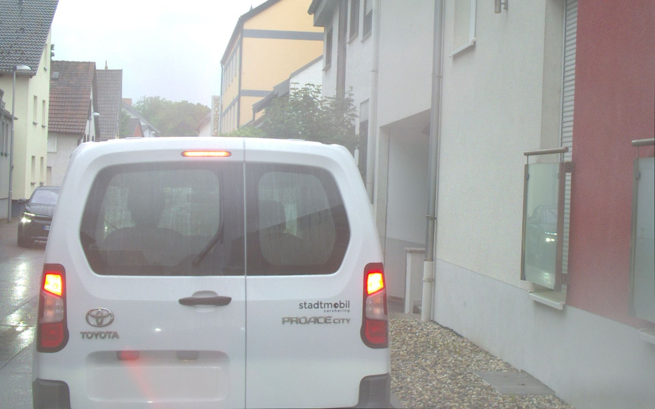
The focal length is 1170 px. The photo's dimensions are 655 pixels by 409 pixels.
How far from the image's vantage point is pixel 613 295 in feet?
25.3

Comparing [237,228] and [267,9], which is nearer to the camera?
[237,228]

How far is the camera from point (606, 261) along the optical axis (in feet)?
25.8

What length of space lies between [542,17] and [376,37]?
12.6m

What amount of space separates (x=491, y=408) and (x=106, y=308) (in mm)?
3906

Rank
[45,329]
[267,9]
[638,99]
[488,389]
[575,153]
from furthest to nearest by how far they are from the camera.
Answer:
1. [267,9]
2. [488,389]
3. [575,153]
4. [638,99]
5. [45,329]

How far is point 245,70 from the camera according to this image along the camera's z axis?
61889 mm

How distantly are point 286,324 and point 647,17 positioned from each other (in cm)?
327

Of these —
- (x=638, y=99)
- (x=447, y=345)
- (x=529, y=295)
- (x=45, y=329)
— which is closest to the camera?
(x=45, y=329)

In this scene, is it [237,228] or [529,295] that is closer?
[237,228]

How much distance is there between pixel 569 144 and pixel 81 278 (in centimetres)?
509

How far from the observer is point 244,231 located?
5.52 metres

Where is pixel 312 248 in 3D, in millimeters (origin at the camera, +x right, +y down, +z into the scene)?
(-62, 228, 5586)

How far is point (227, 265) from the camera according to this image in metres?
5.45

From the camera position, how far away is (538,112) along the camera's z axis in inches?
386

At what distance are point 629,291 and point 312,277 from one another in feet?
8.95

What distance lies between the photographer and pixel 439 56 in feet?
48.3

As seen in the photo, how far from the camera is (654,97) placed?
279 inches

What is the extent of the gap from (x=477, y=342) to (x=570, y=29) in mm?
3752

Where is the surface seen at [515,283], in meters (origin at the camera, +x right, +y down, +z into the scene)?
(1.69, 0.73, 10.37)

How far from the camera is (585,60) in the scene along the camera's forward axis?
29.5 feet

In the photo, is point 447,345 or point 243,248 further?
point 447,345

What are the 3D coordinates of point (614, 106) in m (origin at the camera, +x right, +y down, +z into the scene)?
(1.94, -0.63, 7.82)
